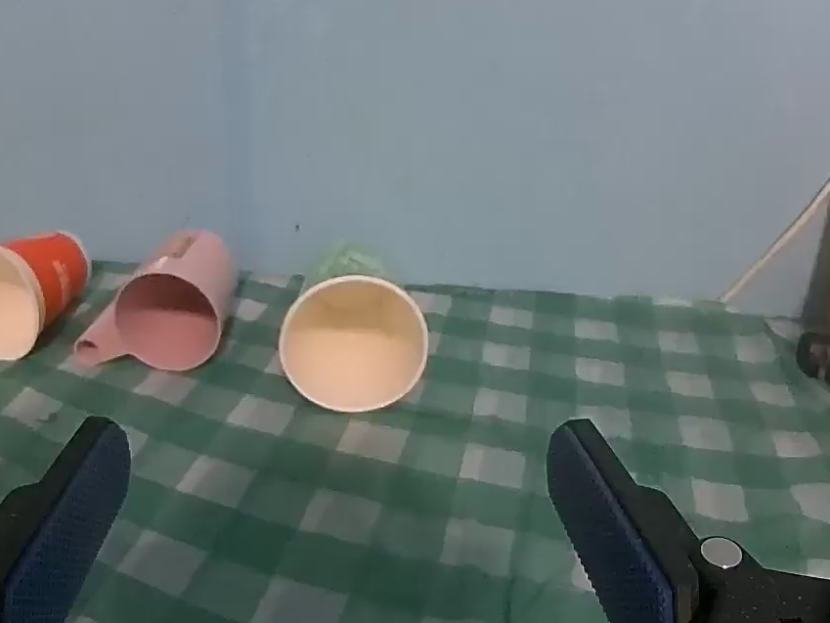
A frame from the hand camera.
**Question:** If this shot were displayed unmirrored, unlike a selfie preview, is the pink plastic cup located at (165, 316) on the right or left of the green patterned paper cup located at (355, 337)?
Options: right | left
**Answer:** left

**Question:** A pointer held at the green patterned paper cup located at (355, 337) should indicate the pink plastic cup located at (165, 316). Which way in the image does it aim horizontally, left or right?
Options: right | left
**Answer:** left

